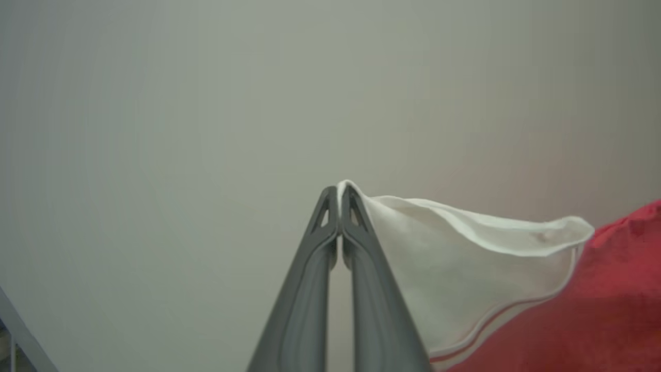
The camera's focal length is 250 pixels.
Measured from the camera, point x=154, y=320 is 35.3 cm away.
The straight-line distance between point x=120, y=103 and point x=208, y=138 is 11.3 cm.
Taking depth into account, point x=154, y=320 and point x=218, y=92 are 33.7 cm apart.
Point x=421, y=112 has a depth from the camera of 35.9 cm.
